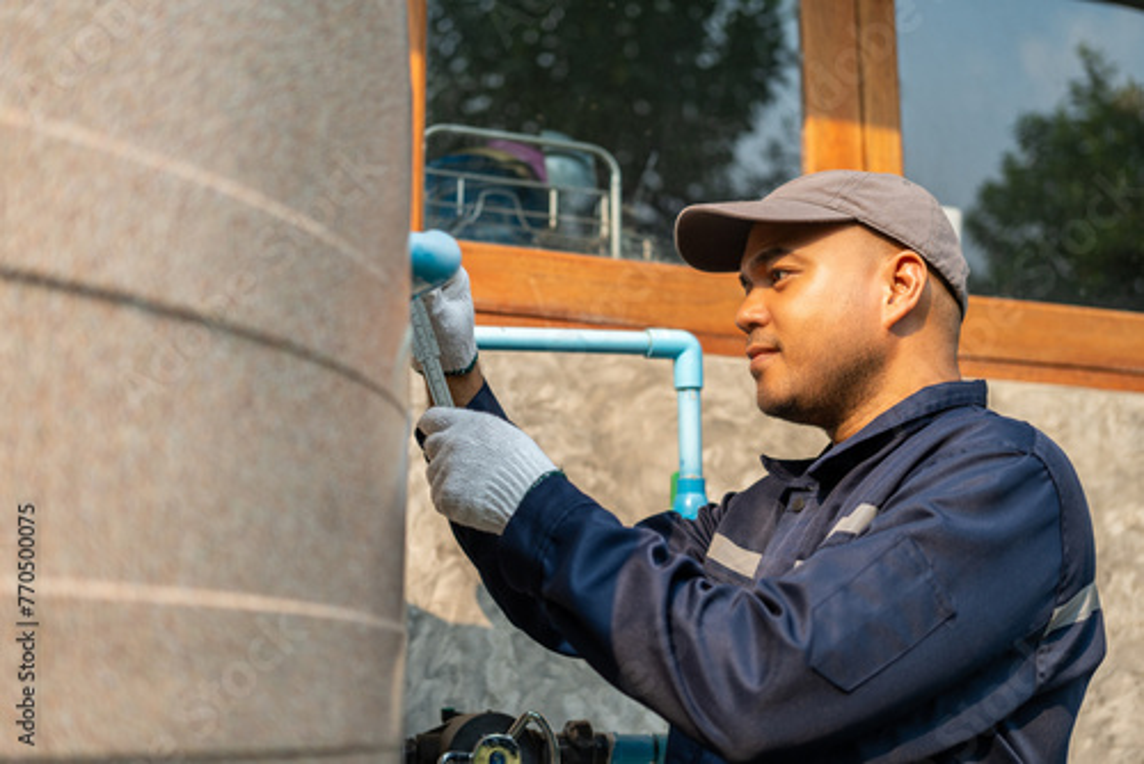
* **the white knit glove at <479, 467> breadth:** 0.11 m
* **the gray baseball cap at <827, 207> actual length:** 0.26 m
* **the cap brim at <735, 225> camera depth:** 2.04 m
